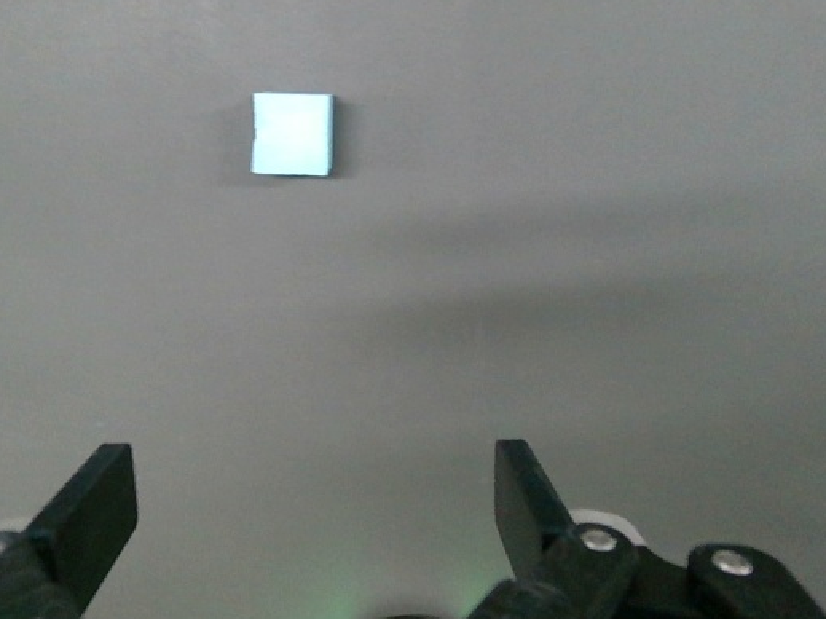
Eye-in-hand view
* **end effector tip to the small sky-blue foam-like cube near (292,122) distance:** 14.8 inches
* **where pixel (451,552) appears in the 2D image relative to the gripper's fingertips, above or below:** below
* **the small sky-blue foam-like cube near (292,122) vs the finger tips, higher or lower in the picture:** higher
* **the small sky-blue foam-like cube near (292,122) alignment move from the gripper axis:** left: 1.6 inches, then up: 5.3 inches
